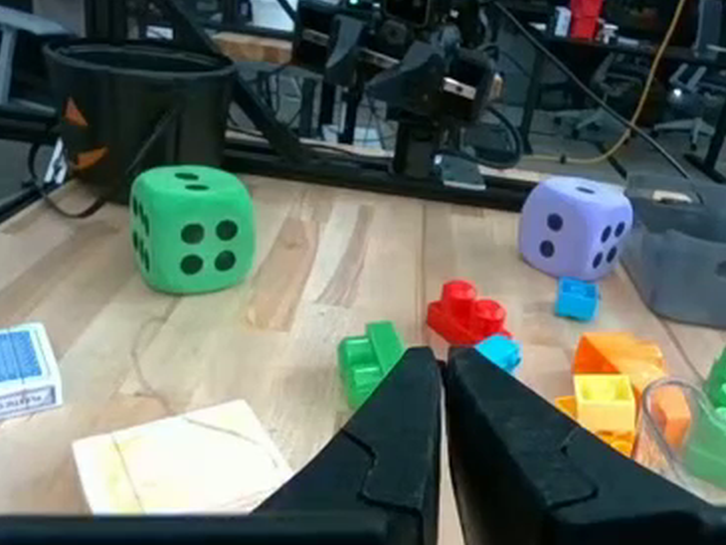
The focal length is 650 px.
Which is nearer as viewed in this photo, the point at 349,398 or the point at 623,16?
the point at 349,398

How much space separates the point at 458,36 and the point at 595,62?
3.46 m

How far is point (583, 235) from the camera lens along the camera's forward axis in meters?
0.59

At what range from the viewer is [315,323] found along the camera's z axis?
1.617 ft

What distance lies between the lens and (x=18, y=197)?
634 mm

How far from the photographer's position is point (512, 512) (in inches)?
2.76

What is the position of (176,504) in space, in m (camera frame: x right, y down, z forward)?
(-0.087, 0.108, 0.305)

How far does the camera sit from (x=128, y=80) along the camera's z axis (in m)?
0.57

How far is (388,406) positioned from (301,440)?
1.023 ft

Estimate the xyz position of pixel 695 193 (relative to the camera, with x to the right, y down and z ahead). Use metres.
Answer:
(0.368, -0.087, 0.697)

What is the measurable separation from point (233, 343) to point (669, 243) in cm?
36.3

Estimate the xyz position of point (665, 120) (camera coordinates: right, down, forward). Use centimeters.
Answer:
(195.9, -98.6, 408.3)

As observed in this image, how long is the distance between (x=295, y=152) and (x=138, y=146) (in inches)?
8.56

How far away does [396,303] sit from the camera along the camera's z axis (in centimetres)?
53.6

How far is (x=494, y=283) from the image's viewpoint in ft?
1.94

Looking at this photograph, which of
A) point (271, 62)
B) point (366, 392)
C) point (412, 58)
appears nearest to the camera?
point (366, 392)

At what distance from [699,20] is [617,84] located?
27.84 inches

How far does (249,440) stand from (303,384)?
0.260 feet

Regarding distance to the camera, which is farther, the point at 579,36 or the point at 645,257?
the point at 579,36

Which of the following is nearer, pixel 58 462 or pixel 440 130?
pixel 58 462

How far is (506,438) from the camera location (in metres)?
0.07

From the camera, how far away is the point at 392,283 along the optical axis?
1.865ft

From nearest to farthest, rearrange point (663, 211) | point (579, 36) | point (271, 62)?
point (663, 211)
point (271, 62)
point (579, 36)
